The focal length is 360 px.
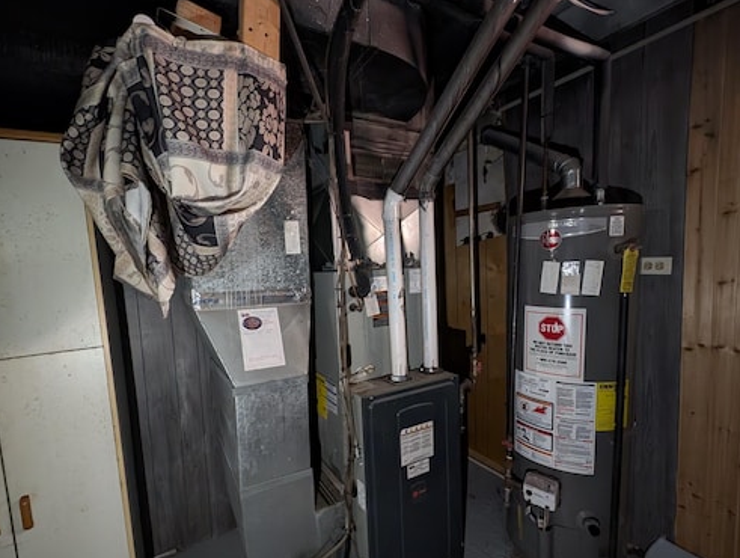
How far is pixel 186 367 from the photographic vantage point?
6.41 feet

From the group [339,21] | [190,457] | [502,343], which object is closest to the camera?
[339,21]

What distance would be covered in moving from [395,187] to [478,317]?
1465mm

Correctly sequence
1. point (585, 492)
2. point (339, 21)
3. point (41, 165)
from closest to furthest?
point (339, 21) < point (41, 165) < point (585, 492)

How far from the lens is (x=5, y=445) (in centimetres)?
122

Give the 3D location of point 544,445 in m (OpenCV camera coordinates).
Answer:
(0.78, 0.75, 1.62)

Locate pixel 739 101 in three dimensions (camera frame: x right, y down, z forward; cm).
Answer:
(143, -68, 152)

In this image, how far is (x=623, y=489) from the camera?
62.4 inches

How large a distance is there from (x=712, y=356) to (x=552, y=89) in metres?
1.43

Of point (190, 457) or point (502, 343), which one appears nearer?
point (190, 457)

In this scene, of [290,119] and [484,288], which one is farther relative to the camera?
[484,288]

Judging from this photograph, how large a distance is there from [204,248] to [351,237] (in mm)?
570

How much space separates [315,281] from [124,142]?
2.94 feet

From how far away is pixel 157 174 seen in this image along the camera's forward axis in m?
0.97

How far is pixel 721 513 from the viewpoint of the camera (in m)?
1.56

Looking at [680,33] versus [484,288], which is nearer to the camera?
[680,33]

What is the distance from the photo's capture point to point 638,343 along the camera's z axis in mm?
1802

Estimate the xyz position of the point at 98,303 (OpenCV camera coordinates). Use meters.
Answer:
(-1.06, 0.10, 1.38)

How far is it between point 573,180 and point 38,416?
2.40 meters

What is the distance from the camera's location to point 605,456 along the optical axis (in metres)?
1.55

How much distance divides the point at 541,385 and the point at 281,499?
3.98 ft

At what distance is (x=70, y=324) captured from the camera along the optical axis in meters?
1.33

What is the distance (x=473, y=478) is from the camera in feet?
8.37
